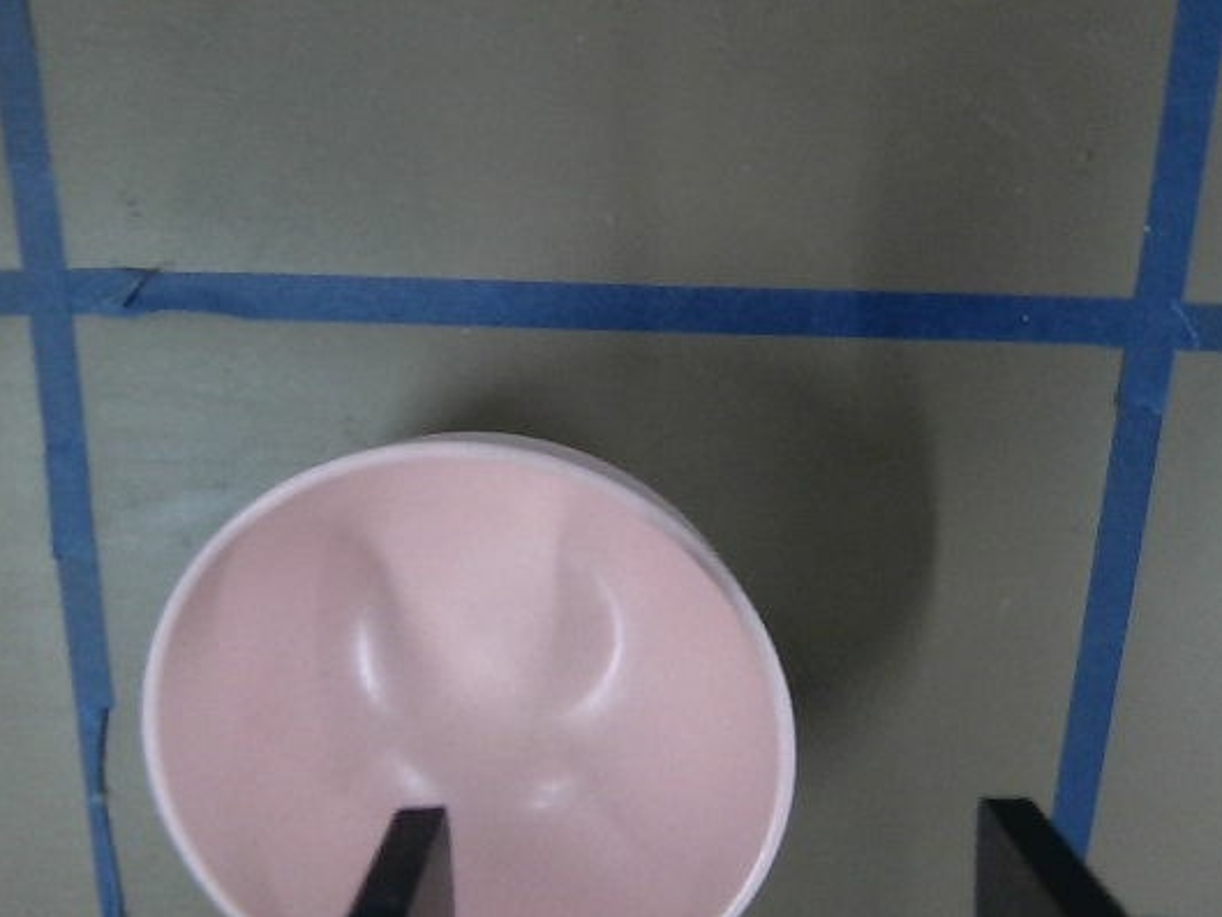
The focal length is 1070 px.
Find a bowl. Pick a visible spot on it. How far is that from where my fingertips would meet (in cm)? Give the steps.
Where the fingertips would meet: at (710, 847), depth ≈ 16.0 cm
Bowl: at (474, 624), depth ≈ 24.5 cm
Forward = object depth - fingertip depth = 24.5 - 16.0 = 8.5 cm
Right of the fingertips ≈ -4.7 cm
Down from the fingertips ≈ -2.0 cm
Total distance = √(forward² + right² + down²) = √(8.5² + (-4.7)² + (-2.0)²) = 9.9 cm
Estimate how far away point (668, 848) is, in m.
0.229
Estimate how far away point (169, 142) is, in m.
0.219
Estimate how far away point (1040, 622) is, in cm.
23.7
